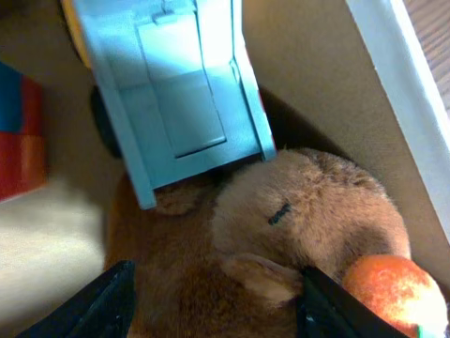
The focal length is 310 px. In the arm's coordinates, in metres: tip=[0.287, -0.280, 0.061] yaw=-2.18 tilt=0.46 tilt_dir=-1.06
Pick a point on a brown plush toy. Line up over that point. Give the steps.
Brown plush toy: at (220, 248)
Where the gripper would land: (206, 277)
Offset right in the image ≈ 0.004 m
Offset up in the image ≈ 0.010 m
Image right, in the arm's axes = (cos(yaw), sin(yaw)) = (cos(-2.18), sin(-2.18)) = (-0.572, -0.820)
Image up, in the arm's axes = (-sin(yaw), cos(yaw)) = (0.820, -0.572)
Move = offset right × image right + offset up × image up = 0.004 × (-0.572, -0.820) + 0.010 × (0.820, -0.572) = (0.006, -0.009) m
New position = tip + move = (0.287, -0.280) + (0.006, -0.009) = (0.293, -0.289) m
Length of the move = √(0.006² + (-0.009)²) = 0.011 m
Lined up already (within 0.02 m)? 0.011 < 0.02, so yes
